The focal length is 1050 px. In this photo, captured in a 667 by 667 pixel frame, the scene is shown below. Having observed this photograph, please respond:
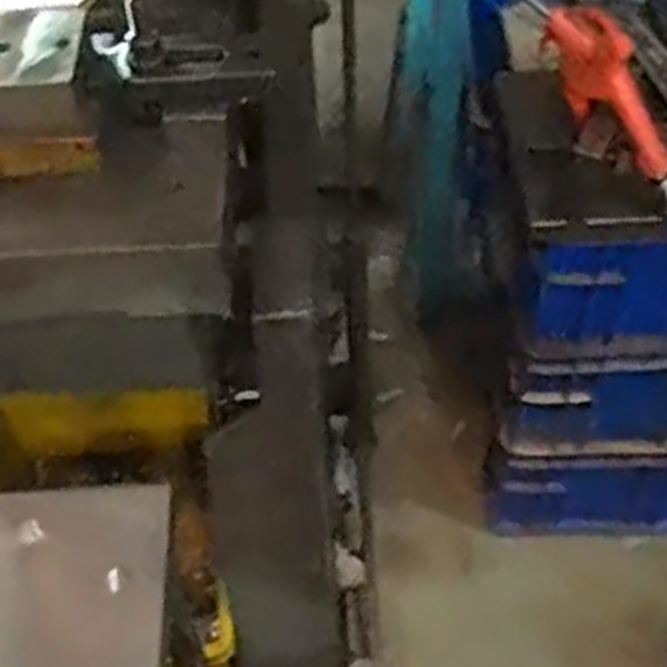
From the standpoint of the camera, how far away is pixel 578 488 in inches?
44.68

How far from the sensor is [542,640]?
1.138 meters

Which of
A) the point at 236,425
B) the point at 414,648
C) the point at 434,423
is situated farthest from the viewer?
the point at 434,423

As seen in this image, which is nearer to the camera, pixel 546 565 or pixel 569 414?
pixel 569 414

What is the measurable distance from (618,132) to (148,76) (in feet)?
1.176

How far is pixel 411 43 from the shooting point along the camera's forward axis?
1480mm

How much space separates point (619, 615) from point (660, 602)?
0.046 m

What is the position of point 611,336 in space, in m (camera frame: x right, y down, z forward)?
(0.244, 0.003, 0.938)

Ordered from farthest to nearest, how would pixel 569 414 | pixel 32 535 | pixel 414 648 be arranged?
1. pixel 414 648
2. pixel 569 414
3. pixel 32 535

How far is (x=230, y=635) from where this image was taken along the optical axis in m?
0.961

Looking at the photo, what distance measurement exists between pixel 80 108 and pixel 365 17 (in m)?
1.331

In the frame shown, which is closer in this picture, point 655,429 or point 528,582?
point 655,429

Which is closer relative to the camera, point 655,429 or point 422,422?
point 655,429

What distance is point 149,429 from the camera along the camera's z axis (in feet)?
3.788

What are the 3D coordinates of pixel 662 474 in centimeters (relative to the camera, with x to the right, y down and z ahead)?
(34.7, 15.0, 113.0)

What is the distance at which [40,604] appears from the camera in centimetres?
66.3

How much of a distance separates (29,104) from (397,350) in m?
0.839

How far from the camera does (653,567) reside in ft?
3.845

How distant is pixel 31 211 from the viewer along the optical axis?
61.6cm

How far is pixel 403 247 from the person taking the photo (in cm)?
149.8

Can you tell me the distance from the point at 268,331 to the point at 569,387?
1.207ft

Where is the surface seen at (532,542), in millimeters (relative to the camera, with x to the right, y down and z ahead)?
(225, 237, 1202)

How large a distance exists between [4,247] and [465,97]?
2.321ft
